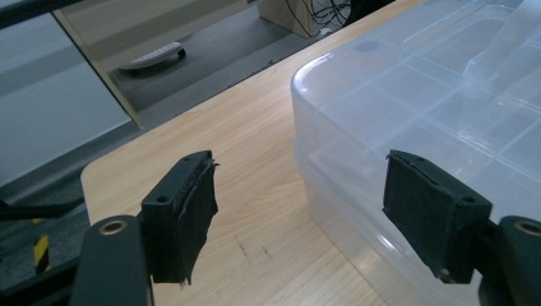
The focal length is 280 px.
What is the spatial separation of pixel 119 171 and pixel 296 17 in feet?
5.162

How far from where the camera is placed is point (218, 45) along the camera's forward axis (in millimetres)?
1873

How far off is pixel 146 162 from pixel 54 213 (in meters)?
0.989

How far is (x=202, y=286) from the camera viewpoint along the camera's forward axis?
0.959 ft

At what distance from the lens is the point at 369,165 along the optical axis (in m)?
0.189

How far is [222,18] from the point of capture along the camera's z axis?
1.385m

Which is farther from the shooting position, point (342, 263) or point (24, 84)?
point (24, 84)

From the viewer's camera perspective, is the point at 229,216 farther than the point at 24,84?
No

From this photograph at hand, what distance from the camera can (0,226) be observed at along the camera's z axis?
116.0cm

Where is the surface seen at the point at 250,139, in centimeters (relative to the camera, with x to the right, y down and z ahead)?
(-3.1, -2.0, 42.0)

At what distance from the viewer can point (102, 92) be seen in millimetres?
1240

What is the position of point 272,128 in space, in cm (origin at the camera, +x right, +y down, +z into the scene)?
(0.2, -3.8, 42.9)

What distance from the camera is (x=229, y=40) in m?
1.895

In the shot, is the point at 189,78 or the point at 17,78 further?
the point at 189,78

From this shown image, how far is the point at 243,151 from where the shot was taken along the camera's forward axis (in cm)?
40.8

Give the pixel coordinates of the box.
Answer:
(414, 109)

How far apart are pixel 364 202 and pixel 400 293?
3.82 inches

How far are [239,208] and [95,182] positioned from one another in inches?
9.38
